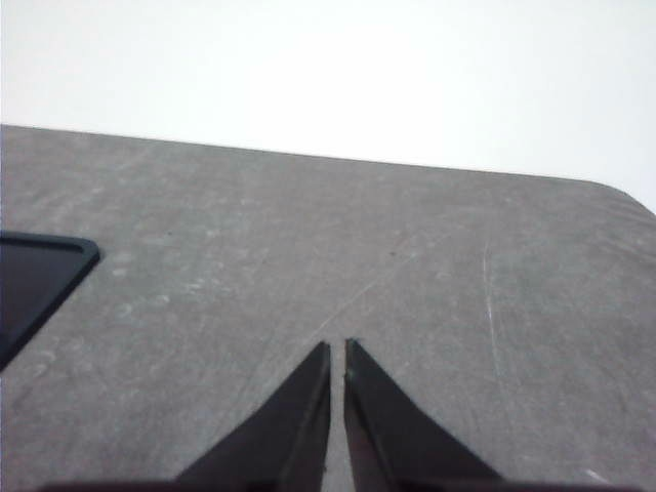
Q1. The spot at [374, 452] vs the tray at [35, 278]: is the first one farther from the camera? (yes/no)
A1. no

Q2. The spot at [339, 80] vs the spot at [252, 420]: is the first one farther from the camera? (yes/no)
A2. yes

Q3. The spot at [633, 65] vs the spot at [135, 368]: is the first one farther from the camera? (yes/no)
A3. yes

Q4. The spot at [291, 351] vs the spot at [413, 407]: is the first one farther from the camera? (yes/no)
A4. yes

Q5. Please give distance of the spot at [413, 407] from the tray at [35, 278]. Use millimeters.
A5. 389

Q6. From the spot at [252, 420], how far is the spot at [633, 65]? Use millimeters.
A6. 759

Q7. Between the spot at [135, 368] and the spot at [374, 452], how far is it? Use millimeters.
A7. 275

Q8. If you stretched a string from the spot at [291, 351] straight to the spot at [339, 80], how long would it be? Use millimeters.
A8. 458

